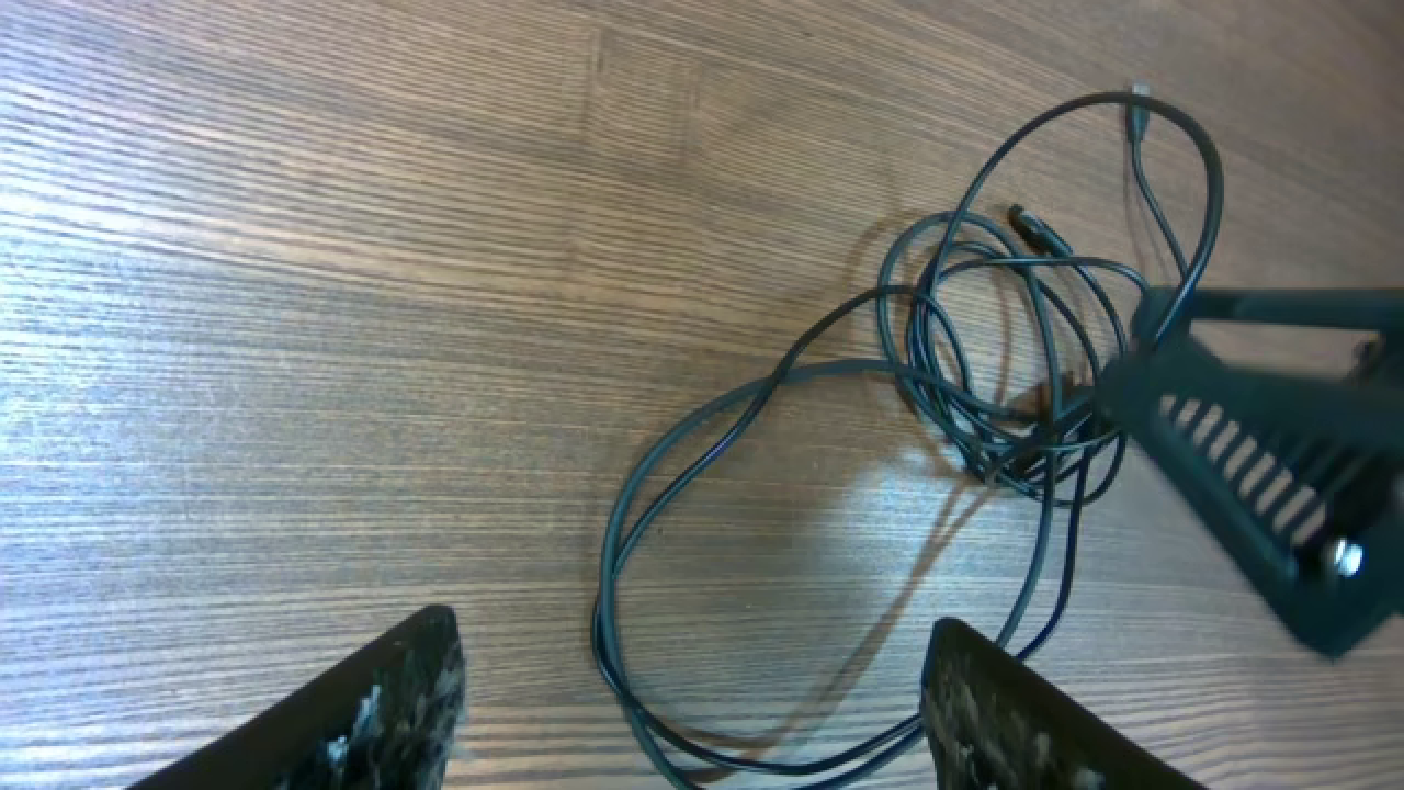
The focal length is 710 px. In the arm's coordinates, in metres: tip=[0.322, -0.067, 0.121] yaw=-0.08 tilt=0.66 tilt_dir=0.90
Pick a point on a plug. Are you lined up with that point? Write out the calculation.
Plug: at (1137, 117)
Spot straight below the gripper: (524, 534)
Offset right in the picture: about 0.295 m
Offset up in the picture: about 0.193 m
Picture right, in the arm's axes = (cos(yaw), sin(yaw)) = (cos(-0.08), sin(-0.08)) = (0.997, -0.080)
Picture up, in the arm's axes = (-sin(yaw), cos(yaw)) = (0.080, 0.997)
Move = offset right * picture right + offset up * picture up = 0.295 * (0.997, -0.080) + 0.193 * (0.080, 0.997) = (0.310, 0.169) m
Target = tip + move = (0.322, -0.067) + (0.310, 0.169) = (0.632, 0.102) m
Distance to move = sqrt(0.310^2 + 0.169^2) = 0.353 m
Lined up (within 0.02 m)? 0.353 >= 0.02, so no
